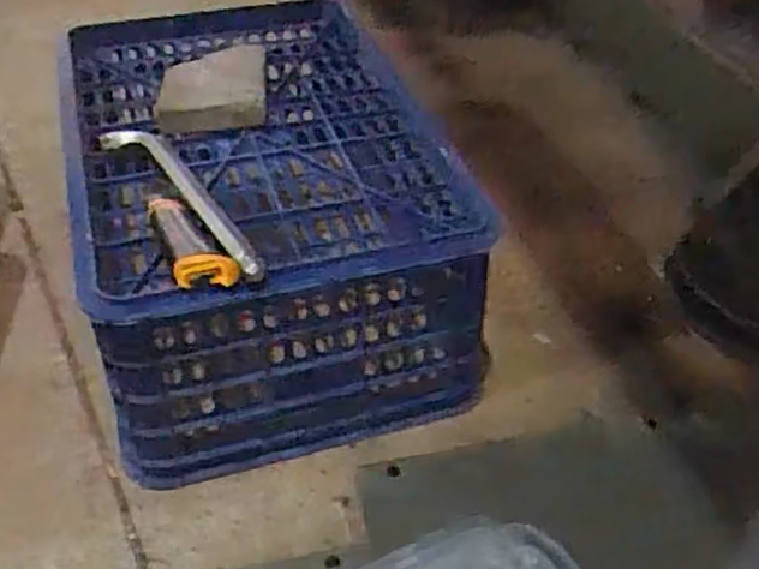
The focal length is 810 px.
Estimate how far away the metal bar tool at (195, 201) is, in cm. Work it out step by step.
Edge pixels: (104, 133), (263, 274)
True size across the view ≈ 17.3 cm
Apparent size = √((263 − 104)² + (274 − 133)²) = 213 px
Depth = focal length × true size ÷ apparent size = 810 × 17.3 ÷ 213 = 65.8 cm
